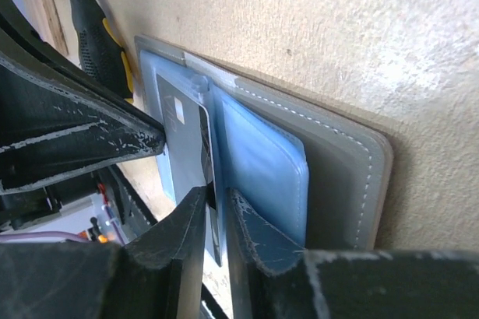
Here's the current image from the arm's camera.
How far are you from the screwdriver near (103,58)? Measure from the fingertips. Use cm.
12.0 centimetres, roughly.

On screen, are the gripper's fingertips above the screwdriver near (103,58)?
No.

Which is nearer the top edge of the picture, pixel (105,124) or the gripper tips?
Pixel (105,124) is nearer the top of the picture than the gripper tips.

